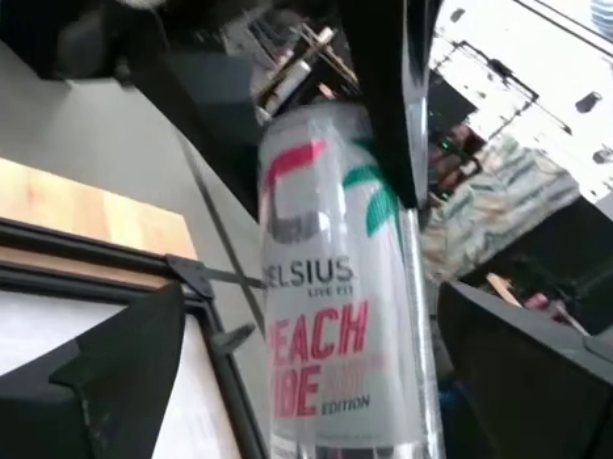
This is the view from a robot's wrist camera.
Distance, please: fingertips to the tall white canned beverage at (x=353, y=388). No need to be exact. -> 0.03 m
